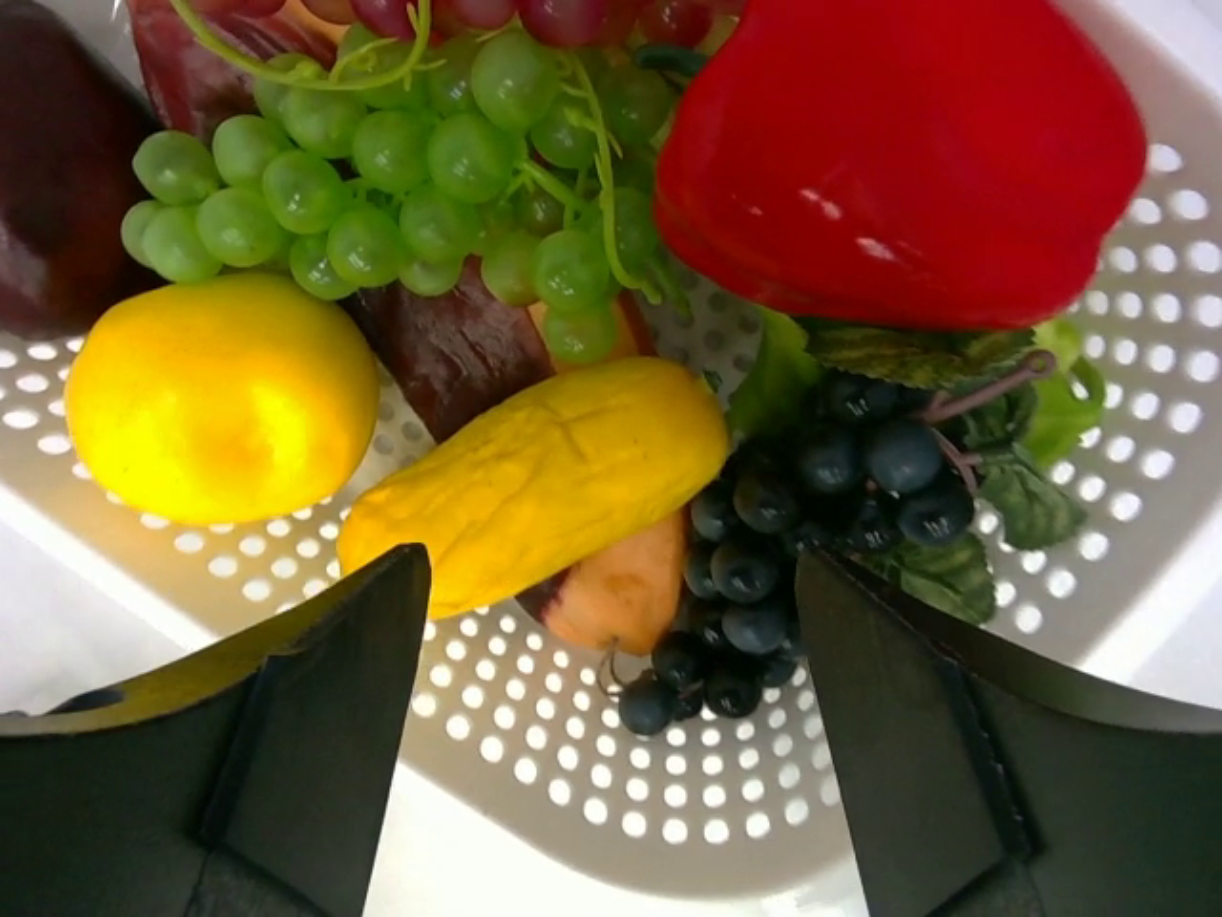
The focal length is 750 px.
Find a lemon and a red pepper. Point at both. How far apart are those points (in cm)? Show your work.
Lemon: at (220, 392), depth ≈ 18.2 cm
Red pepper: at (917, 155), depth ≈ 12.9 cm
Offset across the image ≈ 15.4 cm
Depth offset = 18.2 − 12.9 = 5.3 cm
Total distance = √(offset across the image² + depth offset²) = √(15.4² + 5.3²) = 16.3 cm
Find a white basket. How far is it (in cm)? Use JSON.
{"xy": [575, 747], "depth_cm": 23.0}
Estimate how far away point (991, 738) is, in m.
0.07
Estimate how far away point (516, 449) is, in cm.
18.7
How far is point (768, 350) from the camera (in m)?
0.22
